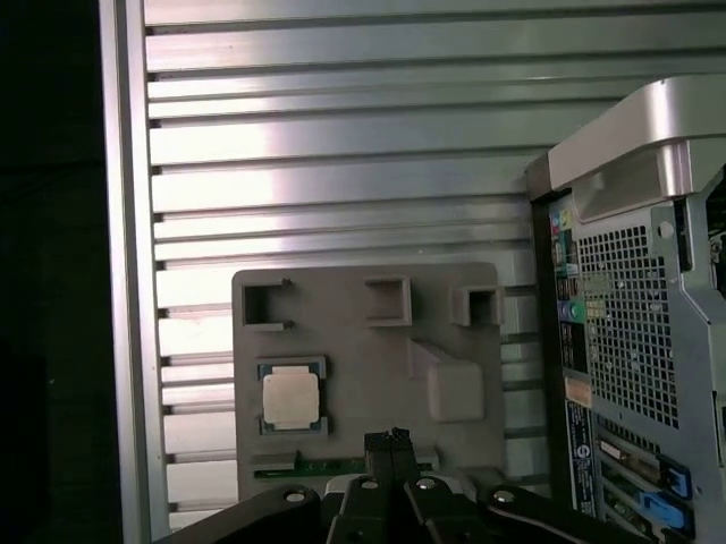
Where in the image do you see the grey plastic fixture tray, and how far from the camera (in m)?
[363, 341], 0.368 m

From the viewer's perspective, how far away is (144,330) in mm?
370

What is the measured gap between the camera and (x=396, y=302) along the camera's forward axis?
1.207 ft

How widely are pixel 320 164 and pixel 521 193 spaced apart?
172 mm

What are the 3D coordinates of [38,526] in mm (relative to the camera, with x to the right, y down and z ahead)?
(-839, 651, 1159)

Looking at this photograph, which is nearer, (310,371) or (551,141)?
(310,371)

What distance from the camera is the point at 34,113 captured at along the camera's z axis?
1173 mm

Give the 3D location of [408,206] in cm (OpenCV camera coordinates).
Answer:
(4.1, -5.9, 37.9)

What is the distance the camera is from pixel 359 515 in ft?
0.31

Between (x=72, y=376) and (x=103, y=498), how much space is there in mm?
329

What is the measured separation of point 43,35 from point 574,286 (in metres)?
1.46

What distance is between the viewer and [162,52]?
377mm

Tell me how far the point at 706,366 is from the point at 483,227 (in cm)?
19.8

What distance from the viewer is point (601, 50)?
0.39 metres

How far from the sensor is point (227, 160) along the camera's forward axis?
376 millimetres

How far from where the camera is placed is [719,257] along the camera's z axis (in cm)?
24.2

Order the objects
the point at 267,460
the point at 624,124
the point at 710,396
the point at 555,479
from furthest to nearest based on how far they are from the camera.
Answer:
the point at 555,479 → the point at 267,460 → the point at 624,124 → the point at 710,396
